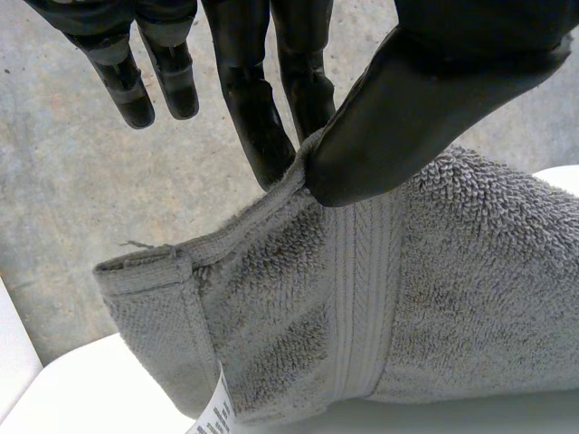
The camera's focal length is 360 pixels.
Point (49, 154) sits 587 mm from the camera.
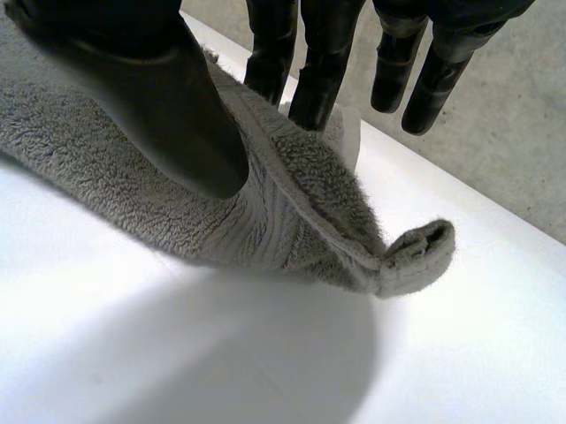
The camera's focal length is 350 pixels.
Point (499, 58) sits 512 mm from the camera.
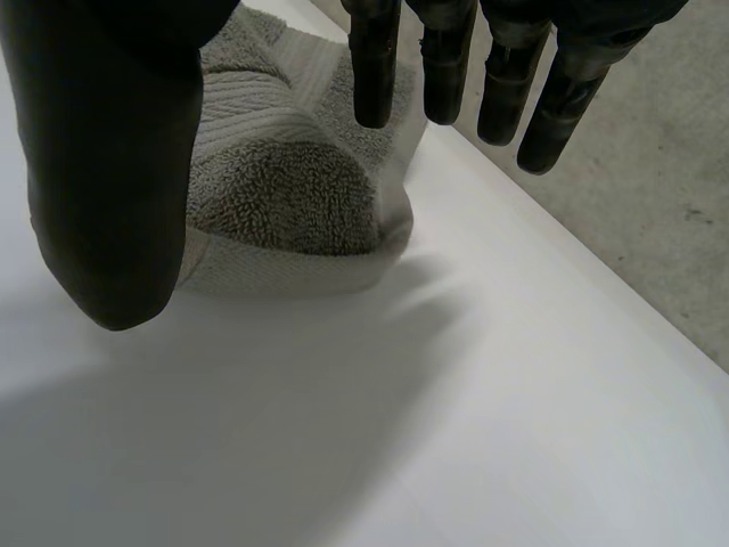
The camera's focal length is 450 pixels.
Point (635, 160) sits 536 mm from the camera.
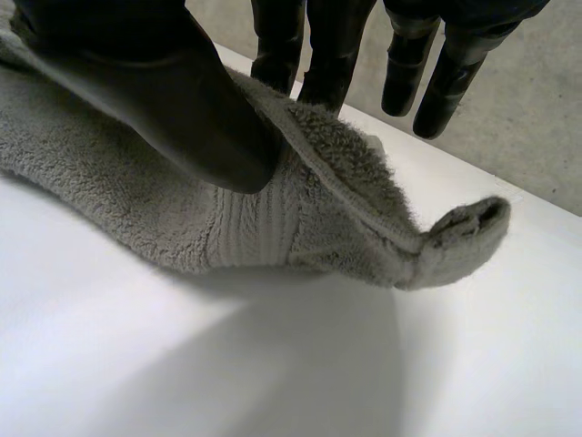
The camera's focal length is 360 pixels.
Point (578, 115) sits 499 mm from the camera.
